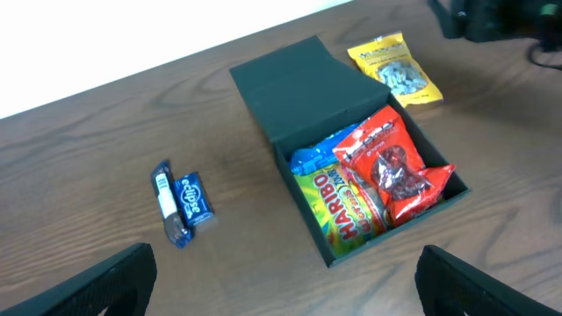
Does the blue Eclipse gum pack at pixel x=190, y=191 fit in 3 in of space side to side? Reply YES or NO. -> YES
